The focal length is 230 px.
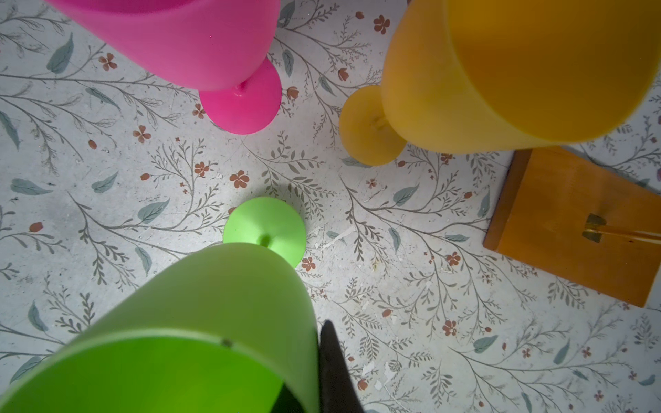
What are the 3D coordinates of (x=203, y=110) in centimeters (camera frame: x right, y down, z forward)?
(-10.7, -7.9, 21.6)

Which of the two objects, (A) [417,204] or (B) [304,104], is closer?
(B) [304,104]

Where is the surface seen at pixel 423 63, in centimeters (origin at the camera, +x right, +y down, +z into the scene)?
(3.8, -4.7, 8.5)

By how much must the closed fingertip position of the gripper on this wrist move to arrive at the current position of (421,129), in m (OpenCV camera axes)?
(0.051, -0.082, 0.016)

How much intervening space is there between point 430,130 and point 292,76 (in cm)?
16.3

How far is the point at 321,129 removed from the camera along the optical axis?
231 mm

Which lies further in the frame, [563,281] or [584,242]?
[563,281]

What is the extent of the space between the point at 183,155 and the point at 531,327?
1.407 feet

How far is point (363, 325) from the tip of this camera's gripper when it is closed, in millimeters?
182

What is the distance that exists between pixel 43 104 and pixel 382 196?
1.036ft

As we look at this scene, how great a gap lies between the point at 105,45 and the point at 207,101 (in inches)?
3.70

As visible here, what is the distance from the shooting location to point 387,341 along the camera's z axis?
257mm

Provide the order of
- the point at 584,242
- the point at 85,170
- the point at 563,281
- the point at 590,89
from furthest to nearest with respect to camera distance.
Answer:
the point at 563,281 → the point at 584,242 → the point at 85,170 → the point at 590,89

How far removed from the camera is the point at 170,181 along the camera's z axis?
217 mm

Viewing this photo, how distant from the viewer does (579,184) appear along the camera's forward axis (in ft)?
0.818

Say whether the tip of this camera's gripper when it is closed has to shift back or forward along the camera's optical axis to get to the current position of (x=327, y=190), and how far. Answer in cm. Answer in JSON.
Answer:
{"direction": "forward", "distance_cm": 14.2}

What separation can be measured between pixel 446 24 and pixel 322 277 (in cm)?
21.5

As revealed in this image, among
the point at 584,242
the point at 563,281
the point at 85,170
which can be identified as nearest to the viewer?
the point at 85,170

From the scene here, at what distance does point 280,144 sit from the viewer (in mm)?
227

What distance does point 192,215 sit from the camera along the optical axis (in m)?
0.222

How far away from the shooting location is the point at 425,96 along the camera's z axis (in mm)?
92

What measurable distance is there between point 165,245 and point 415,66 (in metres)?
0.241

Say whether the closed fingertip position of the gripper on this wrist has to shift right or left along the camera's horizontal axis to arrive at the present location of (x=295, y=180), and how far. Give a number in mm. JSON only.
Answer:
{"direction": "left", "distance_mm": 22}

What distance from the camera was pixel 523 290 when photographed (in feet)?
0.900

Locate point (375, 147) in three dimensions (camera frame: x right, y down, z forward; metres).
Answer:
(0.058, -0.052, 0.237)

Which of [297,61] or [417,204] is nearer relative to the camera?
[297,61]

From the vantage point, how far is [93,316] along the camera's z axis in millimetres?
217
